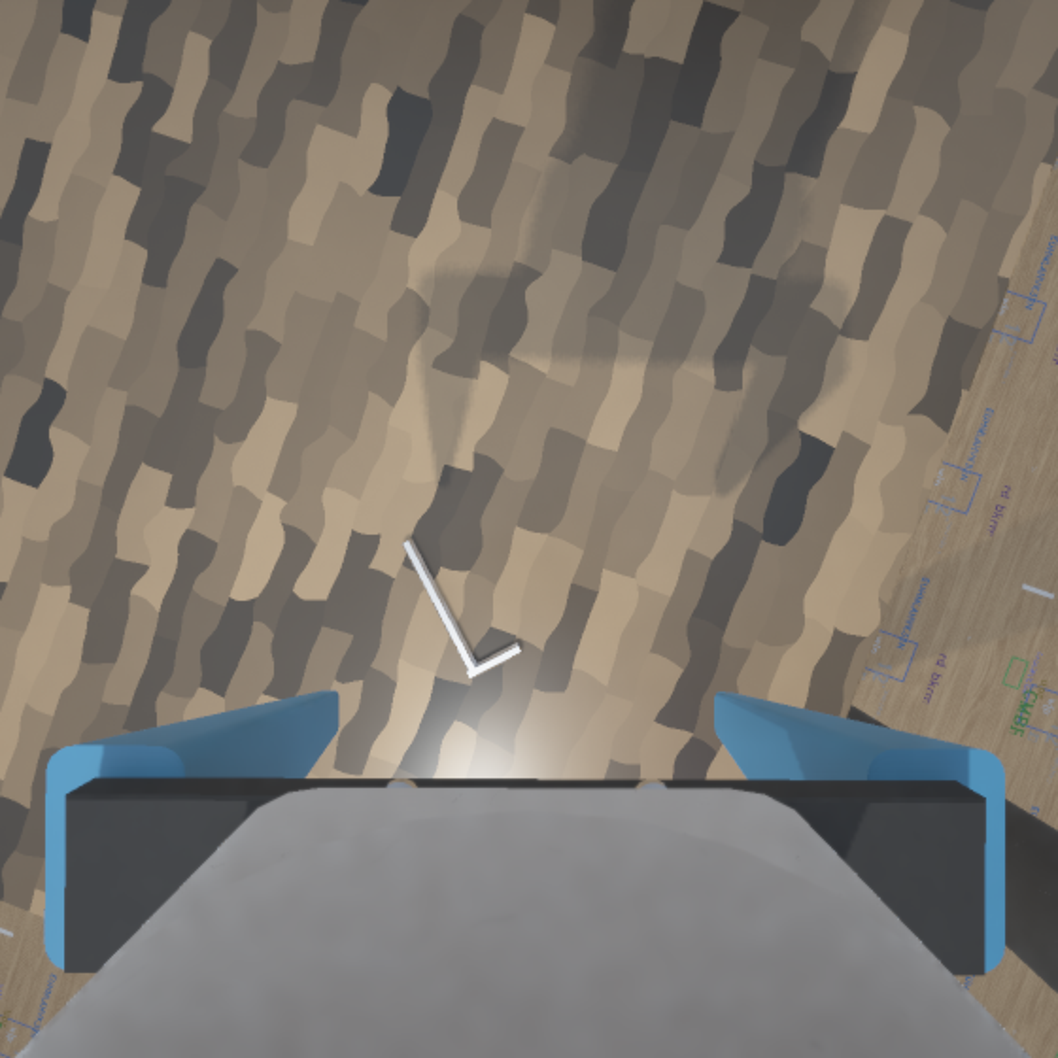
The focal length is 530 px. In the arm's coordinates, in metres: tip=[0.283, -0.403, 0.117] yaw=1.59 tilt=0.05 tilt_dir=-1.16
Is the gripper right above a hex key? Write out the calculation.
Hex key: at (450, 622)
Going straight down, the gripper lands at: (536, 636)
Error right in the image ≈ -0.036 m
Error up in the image ≈ 0.007 m
Image right, in the arm's axes = (cos(yaw), sin(yaw)) = (cos(1.59), sin(1.59)) = (-0.019, 1.000)
Image up, in the arm's axes = (-sin(yaw), cos(yaw)) = (-1.000, -0.019)
Move = error right × image right + error up × image up = -0.036 × (-0.019, 1.000) + 0.007 × (-1.000, -0.019) = (-0.006, -0.036) m
Goal = tip + move = (0.283, -0.403) + (-0.006, -0.036) = (0.277, -0.439) m
Length of the move = √((-0.006)² + (-0.036)²) = 0.036 m
Lined up (within 0.02 m)? 0.036 ≥ 0.02, so no
